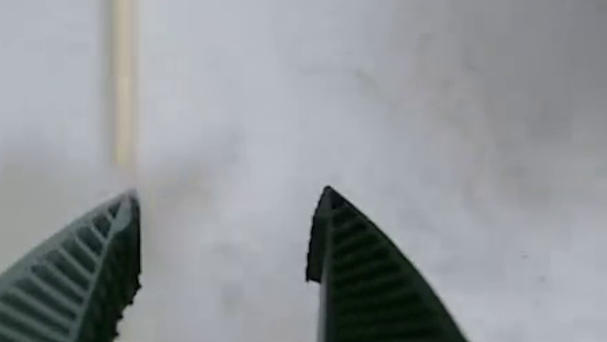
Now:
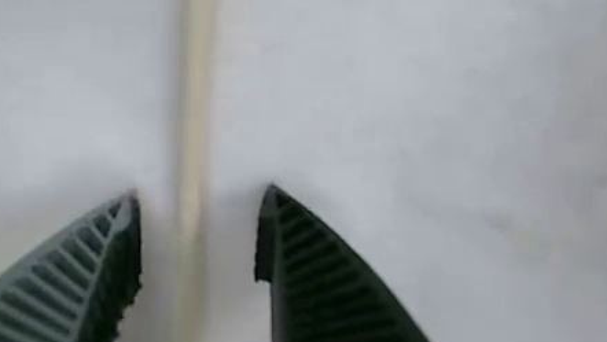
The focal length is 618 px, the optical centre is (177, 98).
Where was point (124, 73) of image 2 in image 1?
out of view
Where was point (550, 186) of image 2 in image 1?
[382, 39]
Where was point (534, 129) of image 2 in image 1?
out of view
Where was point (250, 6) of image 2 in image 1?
out of view
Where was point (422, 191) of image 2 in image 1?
[293, 48]
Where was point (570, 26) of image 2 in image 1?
out of view
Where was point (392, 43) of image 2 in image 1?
out of view
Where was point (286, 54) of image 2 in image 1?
out of view
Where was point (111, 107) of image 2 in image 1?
out of view
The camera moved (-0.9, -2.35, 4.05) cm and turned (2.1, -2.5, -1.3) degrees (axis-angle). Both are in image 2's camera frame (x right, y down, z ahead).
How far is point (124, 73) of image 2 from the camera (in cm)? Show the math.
Same point in image 1: out of view, so can't triangulate
Depth ≈ 11.9 cm
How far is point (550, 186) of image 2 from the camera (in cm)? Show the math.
Same point in image 1: (382, 39)
Lens distortion: small
Without the rotation = (382, 39) rotated by (-2.1, 2.5, 1.3) degrees = (413, 66)
Shift in x = 413 - 550 = -137 px
Pixels from centre = 413 - 177 = 236 px
Depth = (focal length * move right - pixels from centre * move ahead) / shift = (618 * (-0.9) - 236 * 4.05) / (-137) = (-556.2 - 955.8) / (-137) = -1512 / (-137) = 11.0 cm
